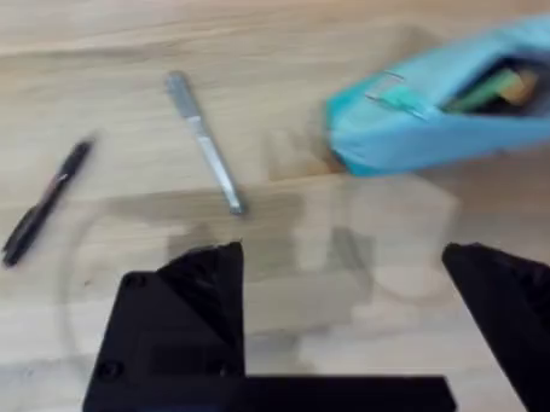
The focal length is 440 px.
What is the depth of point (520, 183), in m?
0.434
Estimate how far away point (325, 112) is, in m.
0.417
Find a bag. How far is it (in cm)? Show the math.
Location: (395, 131)
Edge pixels: (448, 45), (480, 153)
Apparent size = √((480 − 448)² + (153 − 45)²) = 113 px
Real size ≈ 9.3 cm
Distance = focal length × real size ÷ apparent size = 440 × 9.3 ÷ 113 = 36.2 cm
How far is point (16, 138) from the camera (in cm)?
39.1
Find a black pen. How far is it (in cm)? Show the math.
Location: (19, 242)
Edge pixels: (4, 263), (86, 141)
Apparent size = √((86 − 4)² + (263 − 141)²) = 147 px
Real size ≈ 12.7 cm
Distance = focal length × real size ÷ apparent size = 440 × 12.7 ÷ 147 = 38.0 cm
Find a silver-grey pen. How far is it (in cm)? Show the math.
Location: (178, 86)
Edge pixels: (172, 73), (235, 214)
Apparent size = √((235 − 172)² + (214 − 73)²) = 154 px
Real size ≈ 14.0 cm
Distance = focal length × real size ÷ apparent size = 440 × 14.0 ÷ 154 = 40.0 cm
